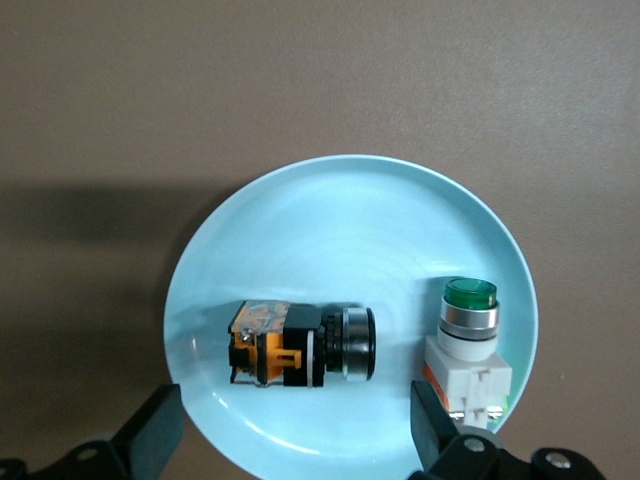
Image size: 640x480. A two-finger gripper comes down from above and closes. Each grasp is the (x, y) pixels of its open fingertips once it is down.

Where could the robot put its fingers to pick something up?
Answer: [[297, 266], [305, 398]]

